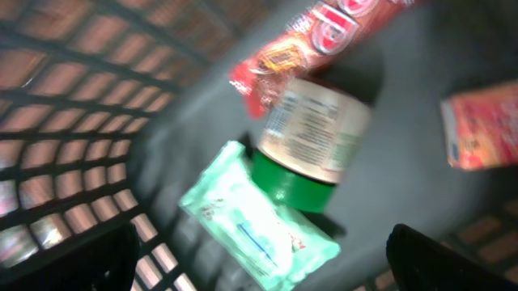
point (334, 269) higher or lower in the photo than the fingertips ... Lower.
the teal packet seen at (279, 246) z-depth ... 0.21 m.
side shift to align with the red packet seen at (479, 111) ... Right 0.15 m.
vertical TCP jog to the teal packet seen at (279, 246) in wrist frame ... Down 0.10 m.
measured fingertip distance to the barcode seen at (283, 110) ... 0.10 m.
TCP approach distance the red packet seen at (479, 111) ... 0.10 m.
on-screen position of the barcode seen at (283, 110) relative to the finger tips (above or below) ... Above.
